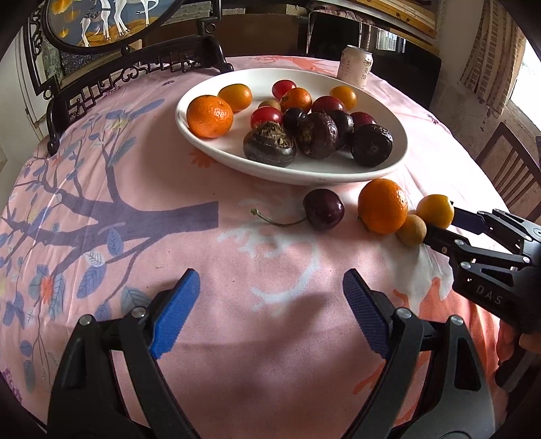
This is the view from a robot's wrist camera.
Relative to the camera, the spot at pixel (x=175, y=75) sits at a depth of 34.4 centimetres.
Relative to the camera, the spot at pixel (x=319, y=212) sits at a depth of 13.1 centimetres.
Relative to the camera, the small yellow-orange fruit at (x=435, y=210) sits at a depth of 13.0 centimetres.
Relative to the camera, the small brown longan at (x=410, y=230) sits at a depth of 13.2 centimetres.
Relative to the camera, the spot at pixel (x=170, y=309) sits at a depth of 7.6 centimetres.
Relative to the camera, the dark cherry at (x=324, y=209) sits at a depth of 13.0 centimetres.
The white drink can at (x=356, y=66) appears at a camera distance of 30.1 centimetres.
